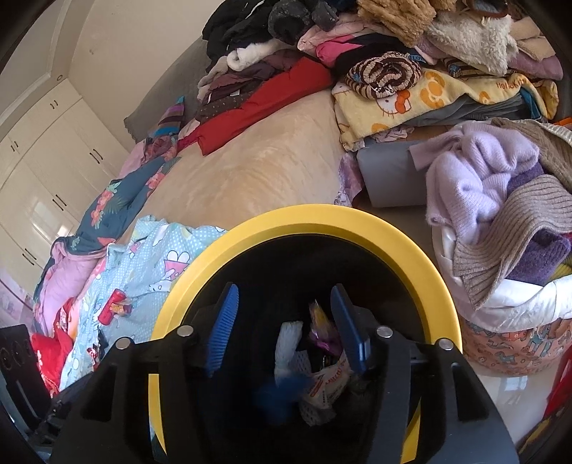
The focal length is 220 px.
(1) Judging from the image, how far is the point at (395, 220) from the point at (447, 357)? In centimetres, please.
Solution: 65.9
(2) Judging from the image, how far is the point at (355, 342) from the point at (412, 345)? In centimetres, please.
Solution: 2.5
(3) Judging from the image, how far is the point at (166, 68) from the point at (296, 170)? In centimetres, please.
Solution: 188.2
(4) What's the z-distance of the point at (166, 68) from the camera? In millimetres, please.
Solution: 1290
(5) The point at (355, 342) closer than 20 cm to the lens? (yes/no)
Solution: yes
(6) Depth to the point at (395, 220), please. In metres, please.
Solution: 0.636
